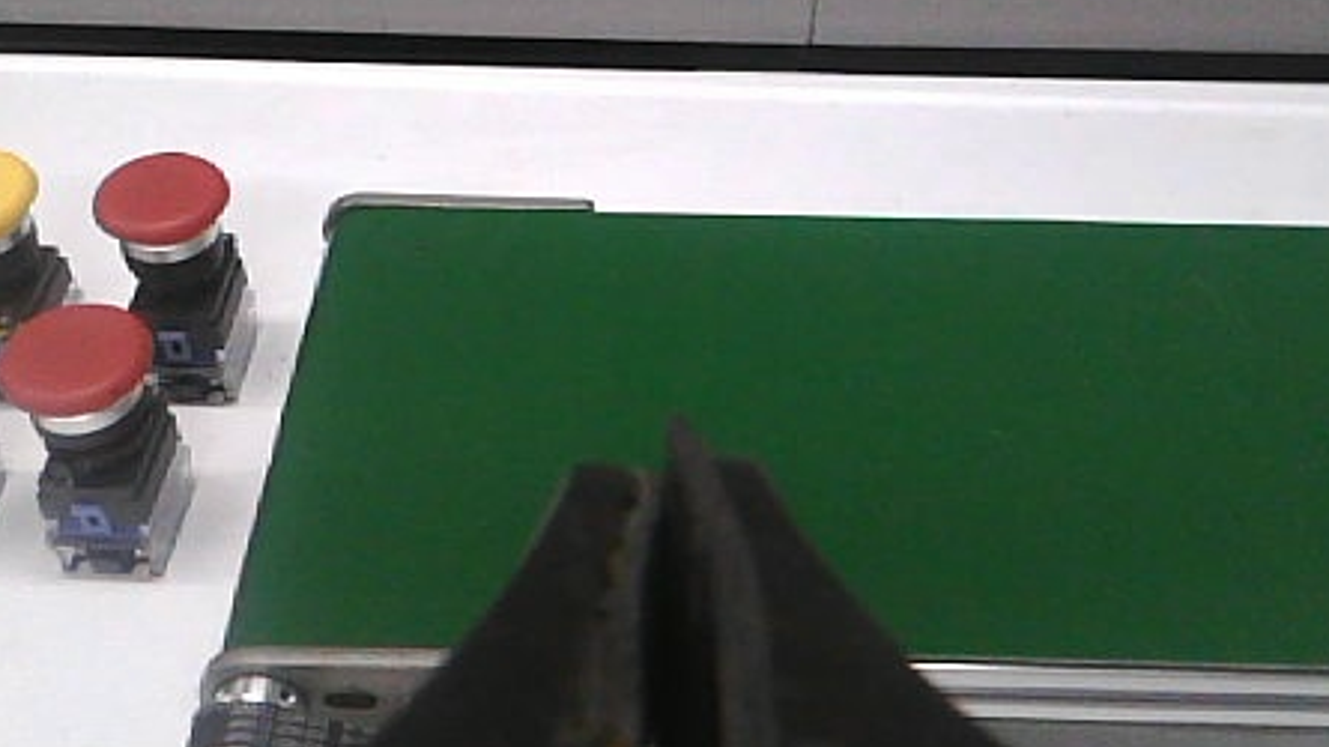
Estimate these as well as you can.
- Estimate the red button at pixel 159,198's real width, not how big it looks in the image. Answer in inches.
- 1.5 inches
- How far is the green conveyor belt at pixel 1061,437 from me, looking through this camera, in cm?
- 37.7 centimetres
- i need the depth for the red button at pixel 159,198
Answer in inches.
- 17.0 inches
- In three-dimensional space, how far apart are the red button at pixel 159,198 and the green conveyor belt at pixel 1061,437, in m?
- 0.264 metres
